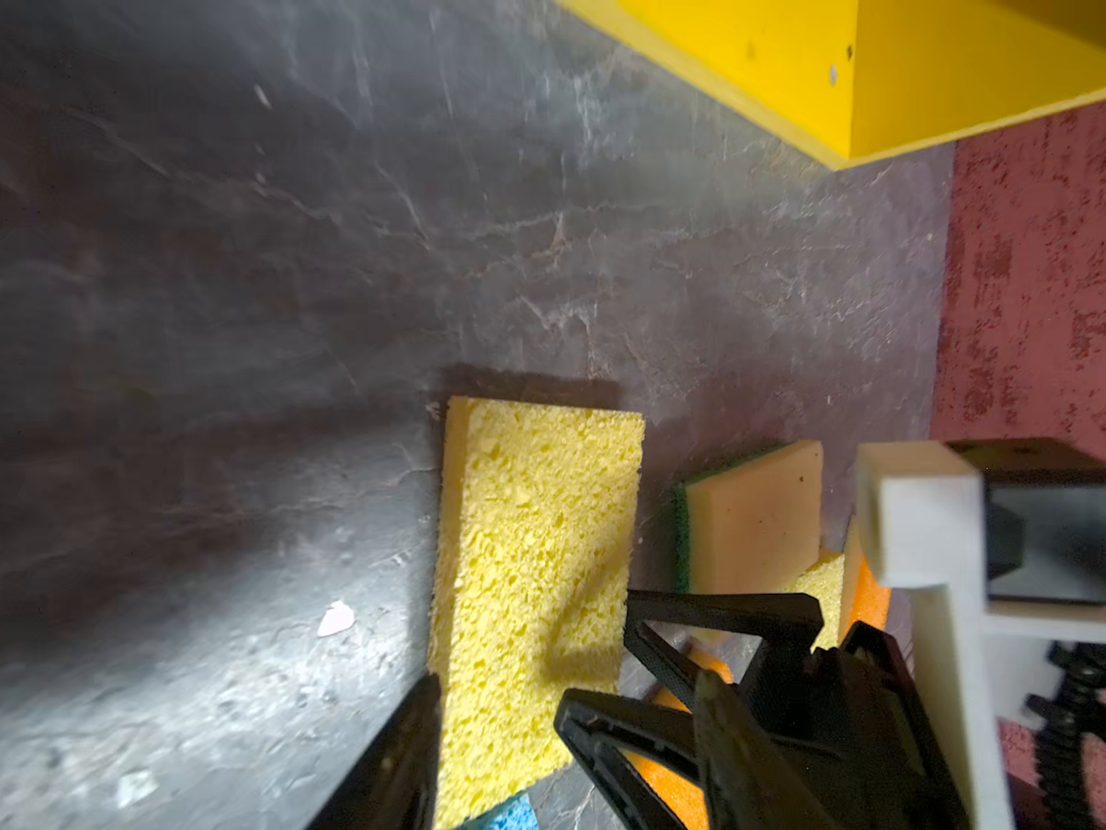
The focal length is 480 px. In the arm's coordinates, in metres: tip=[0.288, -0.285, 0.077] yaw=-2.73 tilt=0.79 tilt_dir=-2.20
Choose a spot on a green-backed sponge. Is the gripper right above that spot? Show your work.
Green-backed sponge: pixel (749, 519)
Going straight down, the gripper lands at: (413, 588)
Gap right in the picture ~ 0.160 m
Gap up in the picture ~ -0.006 m (measured parallel to the ground, though from here the point appears above the landing spot)
Picture right, in the arm's axes = (cos(yaw), sin(yaw)) = (cos(-2.73), sin(-2.73)) = (-0.916, -0.400)
Picture up, in the arm's axes = (-sin(yaw), cos(yaw)) = (0.400, -0.916)
Move = gap right * picture right + gap up * picture up = 0.160 * (-0.916, -0.400) + (-0.006) * (0.400, -0.916) = (-0.149, -0.059) m
Goal = tip + move = (0.288, -0.285) + (-0.149, -0.059) = (0.139, -0.344) m
Length of the move = sqrt((-0.149)**2 + (-0.059)**2) = 0.160 m
Lined up (within 0.02 m)? 0.160 >= 0.02, so no
